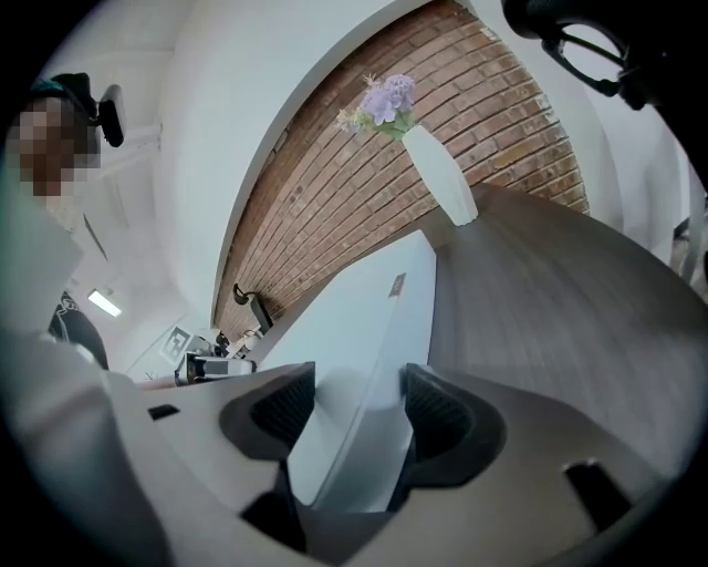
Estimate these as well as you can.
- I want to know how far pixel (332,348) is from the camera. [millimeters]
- ~123 mm
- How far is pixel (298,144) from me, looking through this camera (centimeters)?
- ~60.4 cm
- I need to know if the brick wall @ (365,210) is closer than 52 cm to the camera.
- no
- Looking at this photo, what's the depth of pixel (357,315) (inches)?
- ~5.3 in
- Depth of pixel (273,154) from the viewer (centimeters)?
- ~65.5 cm
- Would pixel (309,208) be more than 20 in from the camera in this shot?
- yes
